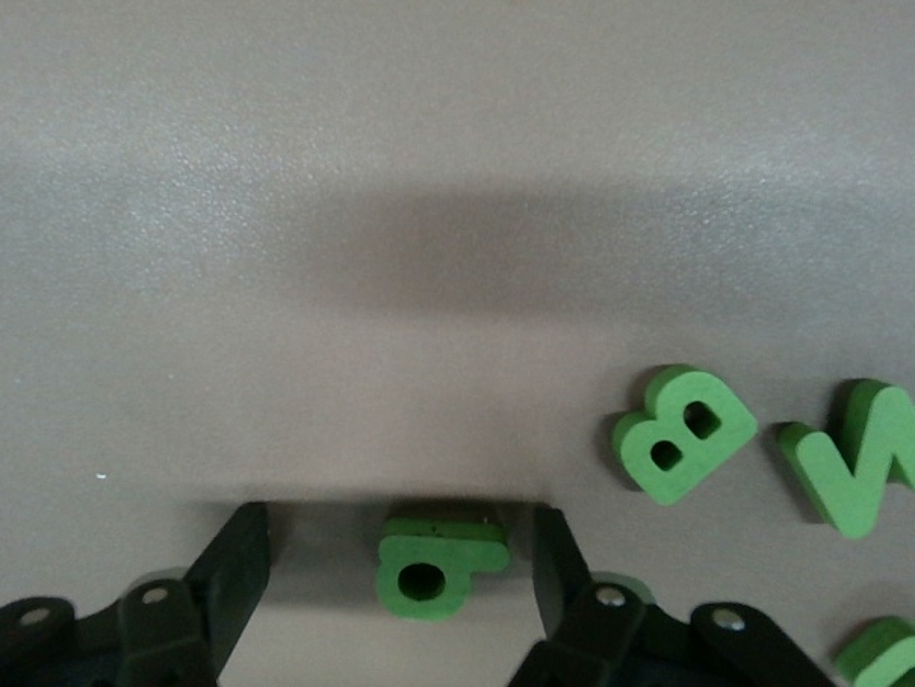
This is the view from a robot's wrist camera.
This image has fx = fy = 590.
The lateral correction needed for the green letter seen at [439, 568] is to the right.
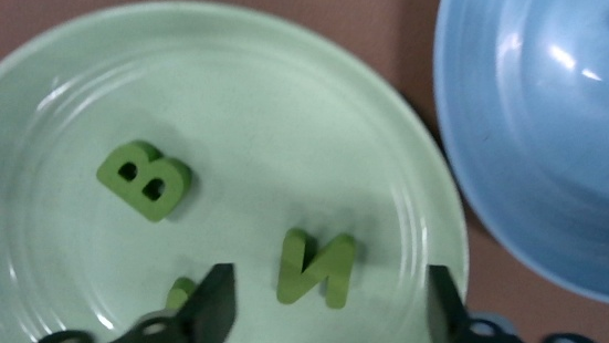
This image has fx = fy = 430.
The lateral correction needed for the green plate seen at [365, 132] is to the right.
